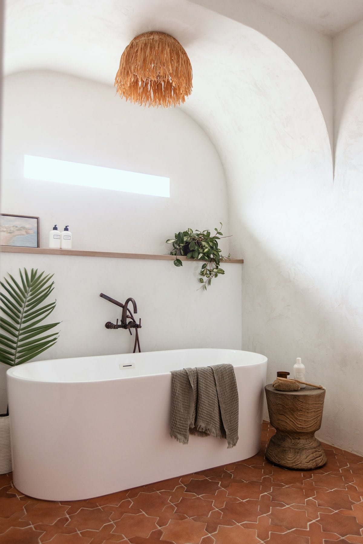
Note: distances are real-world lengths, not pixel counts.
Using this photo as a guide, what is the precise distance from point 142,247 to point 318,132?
64.5 inches

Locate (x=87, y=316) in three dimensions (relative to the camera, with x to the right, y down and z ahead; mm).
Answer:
(-687, 326, 2895)

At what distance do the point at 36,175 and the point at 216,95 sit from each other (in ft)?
5.14

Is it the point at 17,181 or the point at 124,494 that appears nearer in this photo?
the point at 124,494

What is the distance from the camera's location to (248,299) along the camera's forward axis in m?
3.55

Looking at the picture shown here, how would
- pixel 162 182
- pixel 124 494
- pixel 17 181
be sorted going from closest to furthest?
1. pixel 124 494
2. pixel 17 181
3. pixel 162 182

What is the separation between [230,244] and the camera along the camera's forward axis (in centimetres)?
383

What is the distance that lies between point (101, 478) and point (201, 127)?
3032mm

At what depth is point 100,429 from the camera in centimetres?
203

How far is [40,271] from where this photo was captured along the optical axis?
274 centimetres

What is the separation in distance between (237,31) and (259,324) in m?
2.20

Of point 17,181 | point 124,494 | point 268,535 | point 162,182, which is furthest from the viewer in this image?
point 162,182

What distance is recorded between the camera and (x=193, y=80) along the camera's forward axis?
10.1 feet

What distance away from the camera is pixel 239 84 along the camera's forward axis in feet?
9.76

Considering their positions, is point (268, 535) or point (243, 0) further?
point (243, 0)

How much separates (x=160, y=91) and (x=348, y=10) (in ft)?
4.22

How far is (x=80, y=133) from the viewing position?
319 cm

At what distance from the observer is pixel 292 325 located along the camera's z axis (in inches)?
122

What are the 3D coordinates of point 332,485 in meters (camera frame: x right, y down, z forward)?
(0.82, 1.17, 2.16)

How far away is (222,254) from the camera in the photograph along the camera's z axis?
382cm

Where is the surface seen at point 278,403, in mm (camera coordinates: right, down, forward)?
(593, 810, 2428)

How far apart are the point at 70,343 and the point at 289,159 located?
7.07 ft

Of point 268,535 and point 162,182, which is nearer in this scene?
point 268,535
